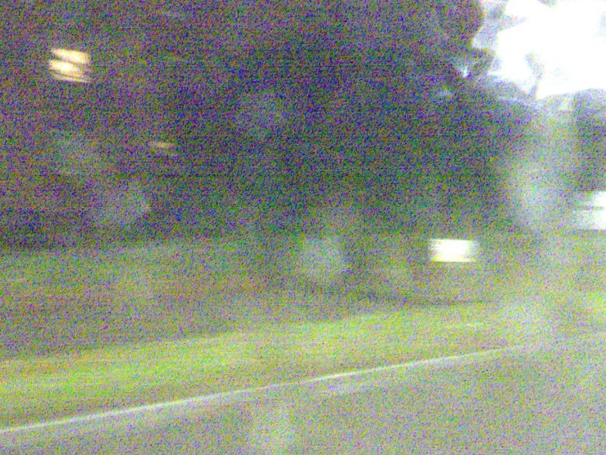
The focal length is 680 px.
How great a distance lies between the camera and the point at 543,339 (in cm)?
795

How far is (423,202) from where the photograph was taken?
15.1m

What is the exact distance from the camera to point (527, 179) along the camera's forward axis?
8596 millimetres

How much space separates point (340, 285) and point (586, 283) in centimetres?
345

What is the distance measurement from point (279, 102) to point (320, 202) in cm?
280

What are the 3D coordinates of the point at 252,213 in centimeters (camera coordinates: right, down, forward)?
(-104, -28, 1385)

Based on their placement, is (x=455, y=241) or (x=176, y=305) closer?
(x=176, y=305)

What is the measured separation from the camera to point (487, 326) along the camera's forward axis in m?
7.68

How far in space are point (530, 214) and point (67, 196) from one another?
16.5 metres

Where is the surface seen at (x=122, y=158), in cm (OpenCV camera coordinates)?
(-616, -223, 2268)

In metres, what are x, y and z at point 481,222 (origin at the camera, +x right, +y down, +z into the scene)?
(3.83, -0.12, 15.72)

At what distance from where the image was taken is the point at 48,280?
28.1 ft

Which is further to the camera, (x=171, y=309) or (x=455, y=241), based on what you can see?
(x=455, y=241)

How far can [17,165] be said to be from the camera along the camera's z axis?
20419mm

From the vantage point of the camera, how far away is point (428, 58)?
52.6ft

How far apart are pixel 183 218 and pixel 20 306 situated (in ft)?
24.4

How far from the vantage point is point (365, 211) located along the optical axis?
48.6 feet

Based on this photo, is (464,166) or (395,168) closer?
(395,168)

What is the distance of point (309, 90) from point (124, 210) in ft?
35.9

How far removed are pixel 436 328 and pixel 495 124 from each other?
9.44 meters

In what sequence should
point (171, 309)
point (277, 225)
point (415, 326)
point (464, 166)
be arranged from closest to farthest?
point (415, 326) < point (171, 309) < point (277, 225) < point (464, 166)

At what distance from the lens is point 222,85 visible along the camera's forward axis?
14.8 m

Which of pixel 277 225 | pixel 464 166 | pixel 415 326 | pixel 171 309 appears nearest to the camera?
pixel 415 326
